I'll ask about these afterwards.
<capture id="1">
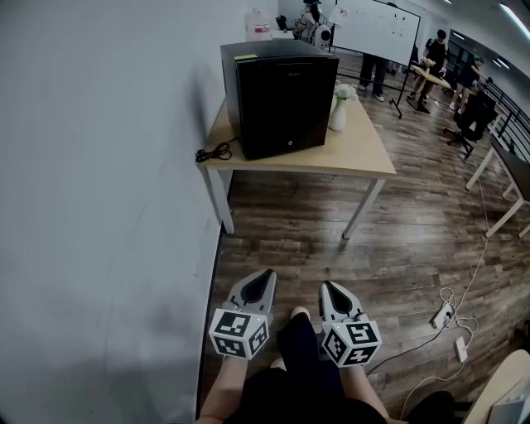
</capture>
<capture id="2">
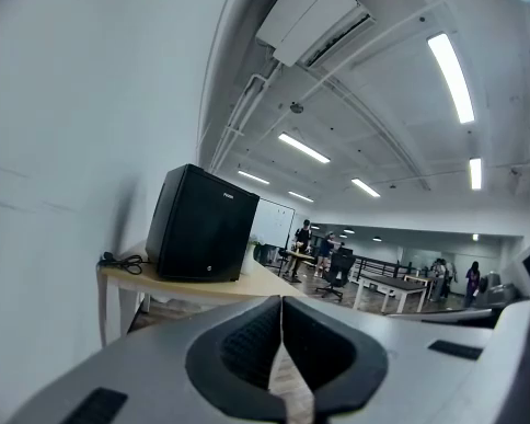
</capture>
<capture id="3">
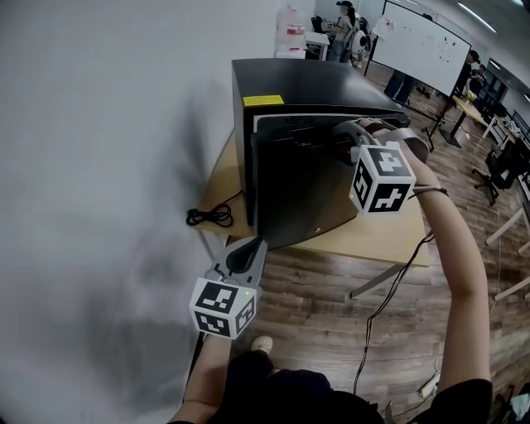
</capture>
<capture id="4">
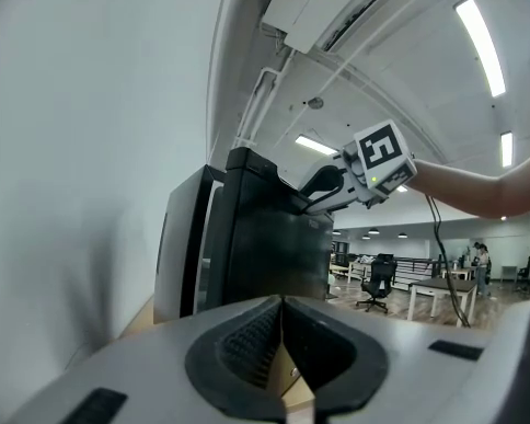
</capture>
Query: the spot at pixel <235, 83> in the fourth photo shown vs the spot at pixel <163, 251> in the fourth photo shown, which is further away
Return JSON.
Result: {"result": "spot at pixel <235, 83> in the fourth photo shown"}
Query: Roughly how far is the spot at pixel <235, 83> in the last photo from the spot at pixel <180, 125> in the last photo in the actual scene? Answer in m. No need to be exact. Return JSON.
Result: {"result_m": 2.2}
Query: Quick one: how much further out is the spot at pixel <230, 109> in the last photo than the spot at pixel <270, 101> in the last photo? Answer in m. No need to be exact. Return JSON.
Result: {"result_m": 1.1}
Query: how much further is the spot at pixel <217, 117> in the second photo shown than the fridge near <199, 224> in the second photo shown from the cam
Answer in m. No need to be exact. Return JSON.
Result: {"result_m": 3.1}
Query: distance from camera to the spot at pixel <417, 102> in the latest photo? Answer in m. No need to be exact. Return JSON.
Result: {"result_m": 1.7}
